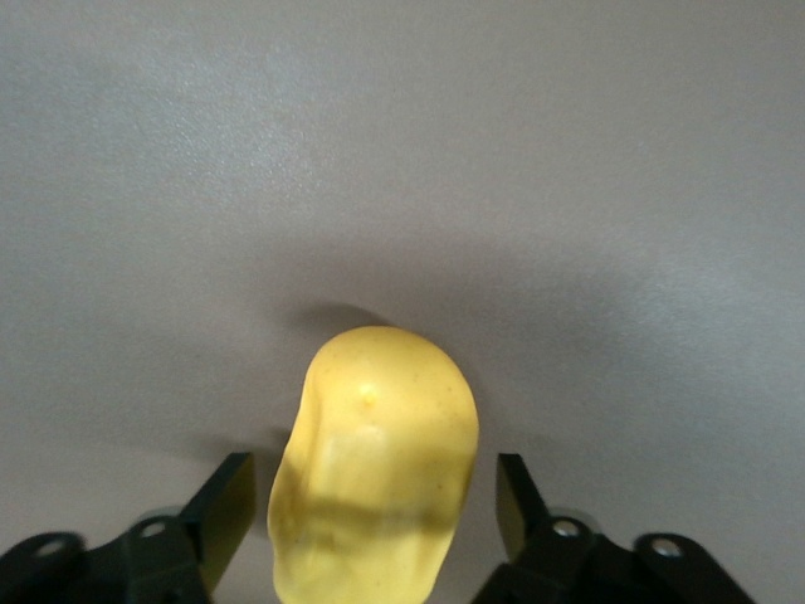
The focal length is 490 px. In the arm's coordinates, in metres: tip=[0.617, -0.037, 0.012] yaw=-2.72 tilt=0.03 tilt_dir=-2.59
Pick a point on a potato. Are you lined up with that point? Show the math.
Potato: pixel (377, 467)
Spot straight below the gripper: (375, 491)
Offset right in the picture ≈ 0.002 m
Offset up in the picture ≈ 0.026 m
Picture right, in the arm's axes = (cos(yaw), sin(yaw)) = (cos(-2.72), sin(-2.72)) = (-0.912, -0.409)
Picture up, in the arm's axes = (-sin(yaw), cos(yaw)) = (0.409, -0.912)
Move = offset right * picture right + offset up * picture up = 0.002 * (-0.912, -0.409) + 0.026 * (0.409, -0.912) = (0.009, -0.025) m
New position = tip + move = (0.617, -0.037) + (0.009, -0.025) = (0.626, -0.062) m
Distance to move = sqrt(0.009^2 + (-0.025)^2) = 0.027 m
Lined up (within 0.02 m)? 0.027 >= 0.02, so no
